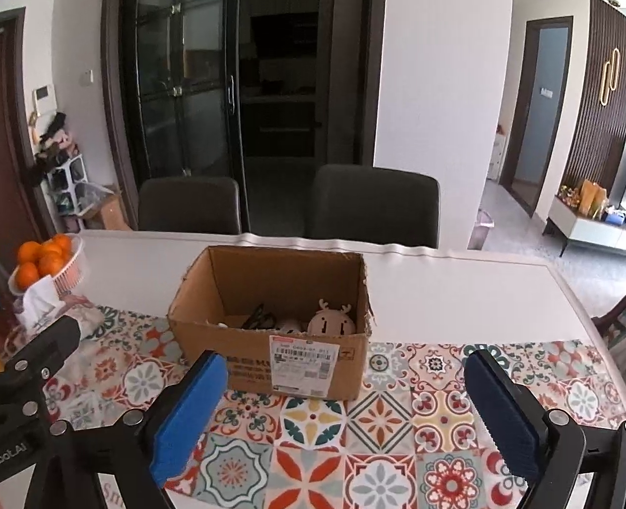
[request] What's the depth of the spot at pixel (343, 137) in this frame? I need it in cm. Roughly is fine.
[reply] 159 centimeters
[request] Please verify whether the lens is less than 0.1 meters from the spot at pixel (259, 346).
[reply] no
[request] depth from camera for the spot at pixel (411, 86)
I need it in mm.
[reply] 1187 millimeters
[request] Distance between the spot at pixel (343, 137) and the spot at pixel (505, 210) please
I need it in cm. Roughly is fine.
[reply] 204 centimeters
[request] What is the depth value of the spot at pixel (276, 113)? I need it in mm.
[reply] 3152 millimeters
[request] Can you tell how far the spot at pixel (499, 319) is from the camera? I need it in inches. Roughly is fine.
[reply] 20 inches
